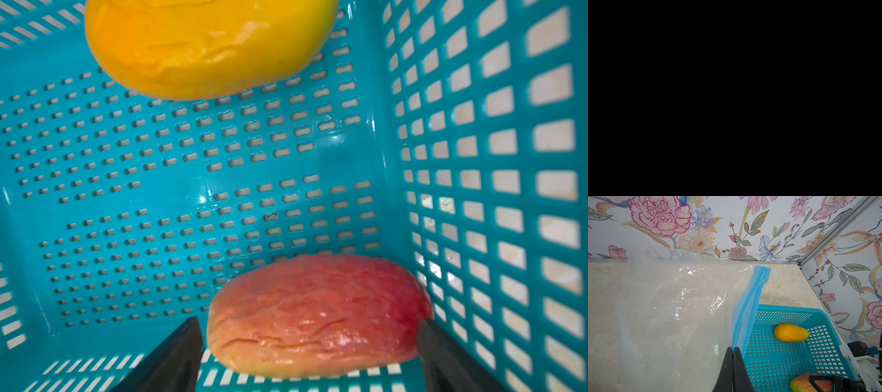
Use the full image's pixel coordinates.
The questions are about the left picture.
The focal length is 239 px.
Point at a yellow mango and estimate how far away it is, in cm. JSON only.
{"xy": [209, 42], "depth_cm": 9.5}
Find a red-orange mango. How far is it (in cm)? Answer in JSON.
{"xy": [316, 312], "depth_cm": 10.7}
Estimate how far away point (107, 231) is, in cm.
17.6
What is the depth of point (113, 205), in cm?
17.0
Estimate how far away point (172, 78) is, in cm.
10.3
